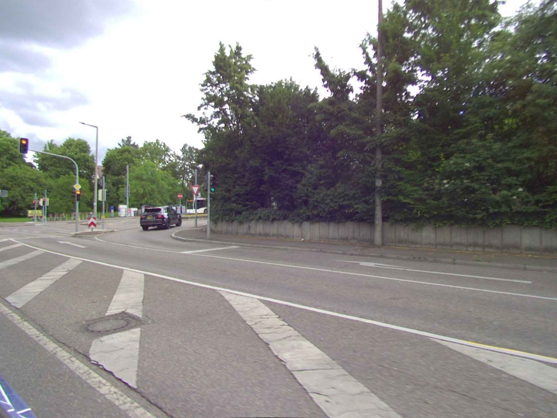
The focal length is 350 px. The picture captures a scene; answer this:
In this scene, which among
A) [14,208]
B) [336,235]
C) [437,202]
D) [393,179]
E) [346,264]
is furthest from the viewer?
[14,208]

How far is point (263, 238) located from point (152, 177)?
179 feet

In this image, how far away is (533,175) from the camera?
11022 millimetres

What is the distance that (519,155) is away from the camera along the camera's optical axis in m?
10.3

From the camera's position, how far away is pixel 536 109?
31.4ft

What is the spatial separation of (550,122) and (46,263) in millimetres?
15053

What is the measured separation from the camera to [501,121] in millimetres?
13094

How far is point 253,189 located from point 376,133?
675cm

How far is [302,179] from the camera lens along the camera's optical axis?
53.7 ft

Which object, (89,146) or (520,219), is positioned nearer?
(520,219)

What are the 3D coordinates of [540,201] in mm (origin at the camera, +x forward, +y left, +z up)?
(10961, -8123, 239)

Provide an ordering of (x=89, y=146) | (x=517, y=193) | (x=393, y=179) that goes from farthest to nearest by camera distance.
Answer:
(x=89, y=146) > (x=393, y=179) > (x=517, y=193)

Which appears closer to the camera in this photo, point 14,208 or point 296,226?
point 296,226

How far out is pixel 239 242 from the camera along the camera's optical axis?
15426 mm

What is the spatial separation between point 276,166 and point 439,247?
28.4ft

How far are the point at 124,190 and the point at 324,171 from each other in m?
56.8

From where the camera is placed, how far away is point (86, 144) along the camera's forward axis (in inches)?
2917

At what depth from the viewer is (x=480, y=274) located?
7687 mm

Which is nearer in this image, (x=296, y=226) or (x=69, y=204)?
(x=296, y=226)

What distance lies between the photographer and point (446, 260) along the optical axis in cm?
956

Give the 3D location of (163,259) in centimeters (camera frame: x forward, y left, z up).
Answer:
(1070, 357, -151)

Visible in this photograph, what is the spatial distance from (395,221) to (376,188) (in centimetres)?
169

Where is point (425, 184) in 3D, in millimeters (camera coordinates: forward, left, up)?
(12253, -5120, 841)
